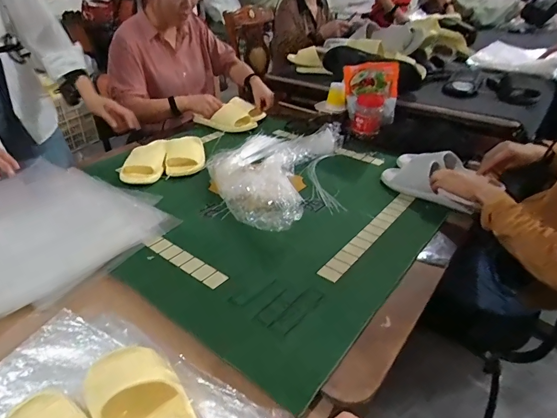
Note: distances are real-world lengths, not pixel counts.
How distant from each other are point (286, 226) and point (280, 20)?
1.864 meters

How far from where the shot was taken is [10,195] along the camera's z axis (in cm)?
81.0

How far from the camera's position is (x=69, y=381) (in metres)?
0.489

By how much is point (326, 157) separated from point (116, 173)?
0.626 metres

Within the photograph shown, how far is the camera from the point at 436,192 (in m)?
0.937

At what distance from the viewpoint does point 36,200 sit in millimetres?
806

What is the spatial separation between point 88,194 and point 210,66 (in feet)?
3.239

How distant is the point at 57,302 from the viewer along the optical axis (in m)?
0.600

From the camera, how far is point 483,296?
1004 mm

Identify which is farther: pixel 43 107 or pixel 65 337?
pixel 43 107

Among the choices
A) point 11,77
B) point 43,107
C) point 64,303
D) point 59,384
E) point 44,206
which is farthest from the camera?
point 43,107

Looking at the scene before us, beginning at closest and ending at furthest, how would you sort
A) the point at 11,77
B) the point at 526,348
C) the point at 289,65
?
the point at 526,348 < the point at 11,77 < the point at 289,65

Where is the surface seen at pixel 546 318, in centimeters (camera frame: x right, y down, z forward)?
(65.7, 26.8, 91.6)

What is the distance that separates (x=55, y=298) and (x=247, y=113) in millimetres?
972

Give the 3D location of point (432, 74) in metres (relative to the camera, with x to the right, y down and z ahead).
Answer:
(0.632, -0.554, 1.520)

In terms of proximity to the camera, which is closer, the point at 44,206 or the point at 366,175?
the point at 44,206

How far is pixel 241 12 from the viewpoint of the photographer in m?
2.445

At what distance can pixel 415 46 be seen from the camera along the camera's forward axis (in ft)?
4.889

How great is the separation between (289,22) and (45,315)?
199.8cm

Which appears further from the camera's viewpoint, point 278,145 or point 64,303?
point 278,145

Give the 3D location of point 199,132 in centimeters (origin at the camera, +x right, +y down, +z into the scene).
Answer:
(-31.4, -30.5, 144.7)

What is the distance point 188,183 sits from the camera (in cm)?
97.1

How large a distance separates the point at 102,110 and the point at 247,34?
1898mm
